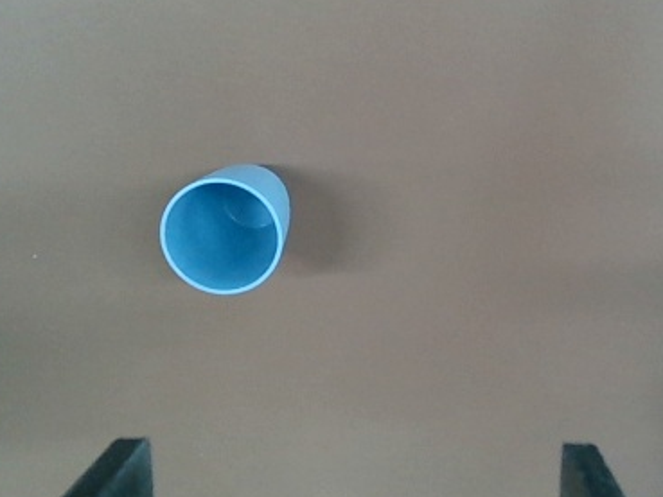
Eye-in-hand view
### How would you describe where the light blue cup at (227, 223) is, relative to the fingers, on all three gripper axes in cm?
left: 12.8, then up: 0.3, then forward: 38.5

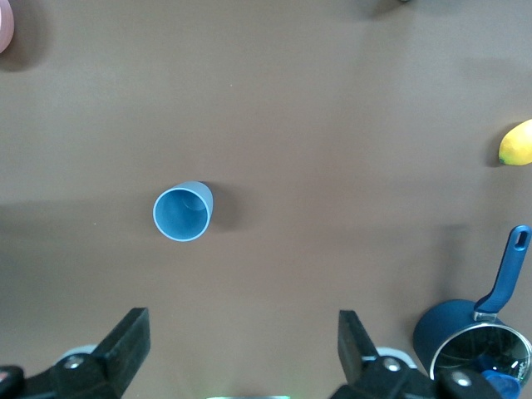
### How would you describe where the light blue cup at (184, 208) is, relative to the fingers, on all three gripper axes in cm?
left: 12.8, then up: 0.3, then forward: 38.5

